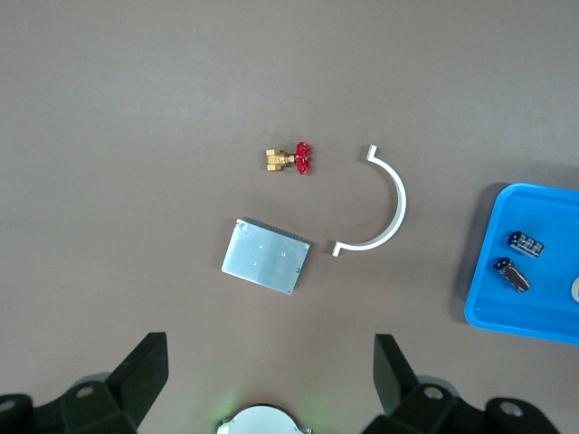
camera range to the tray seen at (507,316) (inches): 24.9
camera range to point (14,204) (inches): 25.2
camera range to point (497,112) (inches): 22.5
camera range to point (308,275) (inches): 25.4
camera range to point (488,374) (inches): 26.4
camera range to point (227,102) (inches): 23.1
